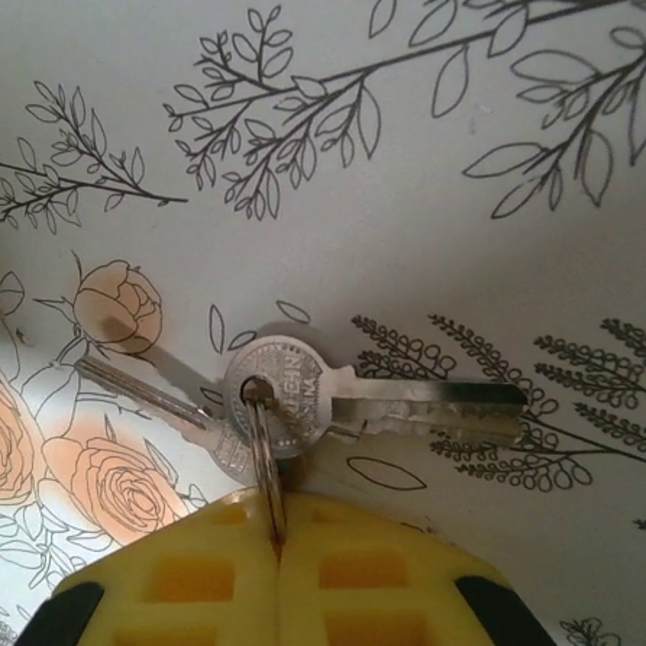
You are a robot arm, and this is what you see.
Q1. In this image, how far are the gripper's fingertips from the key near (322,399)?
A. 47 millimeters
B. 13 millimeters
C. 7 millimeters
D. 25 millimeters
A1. D.

